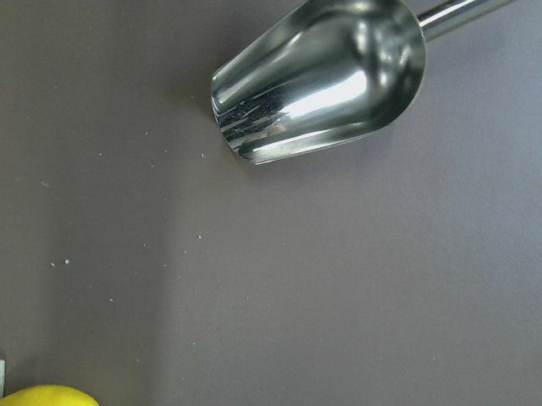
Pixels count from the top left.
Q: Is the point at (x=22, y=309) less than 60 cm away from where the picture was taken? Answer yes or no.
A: yes
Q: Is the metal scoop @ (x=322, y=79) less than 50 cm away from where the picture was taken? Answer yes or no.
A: yes
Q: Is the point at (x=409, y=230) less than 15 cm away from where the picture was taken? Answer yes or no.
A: no
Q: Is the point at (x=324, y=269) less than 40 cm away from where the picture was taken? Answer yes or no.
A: yes
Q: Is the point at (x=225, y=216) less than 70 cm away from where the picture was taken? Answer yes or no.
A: yes
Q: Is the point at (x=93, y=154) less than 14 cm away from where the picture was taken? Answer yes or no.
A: no
